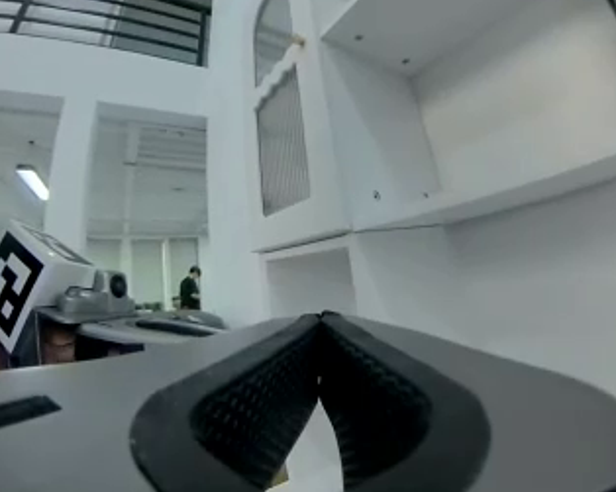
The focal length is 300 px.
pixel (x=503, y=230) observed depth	17.3 inches
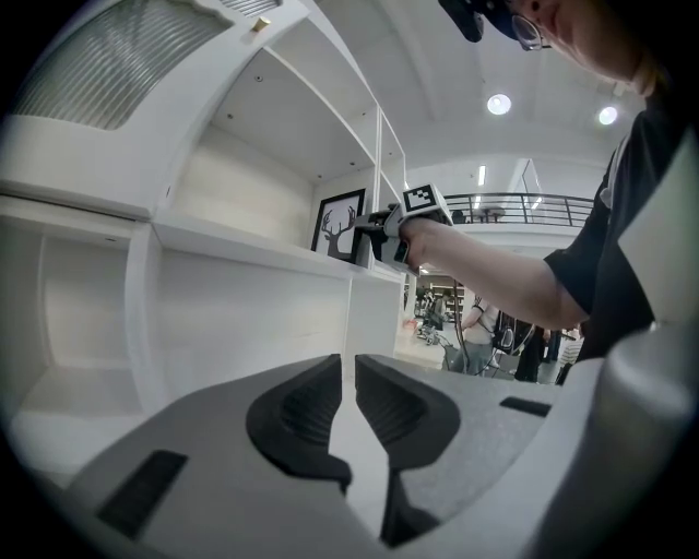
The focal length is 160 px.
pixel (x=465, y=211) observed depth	144.6 inches
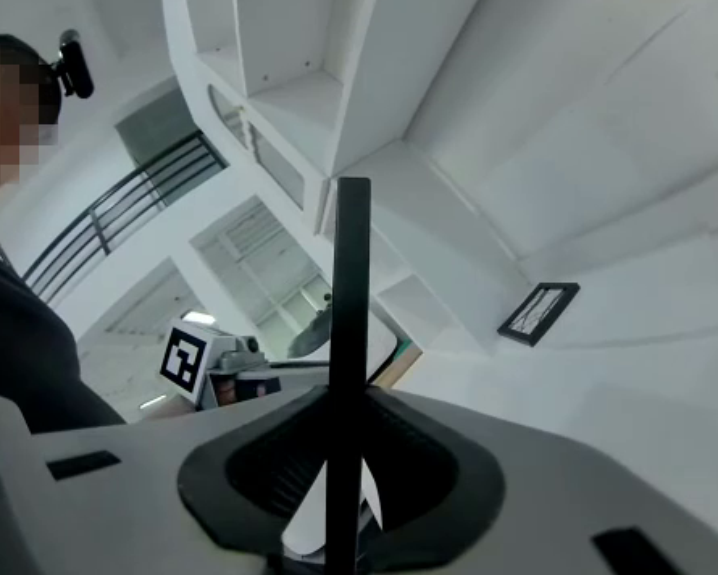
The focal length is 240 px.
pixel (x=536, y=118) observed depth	12.2 inches
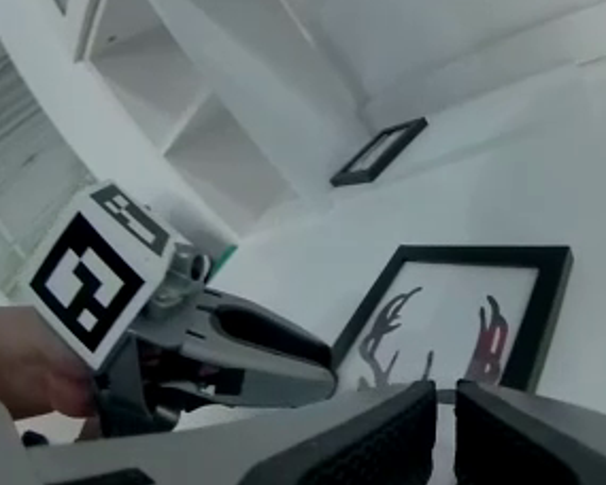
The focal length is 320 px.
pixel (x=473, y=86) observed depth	17.1 inches
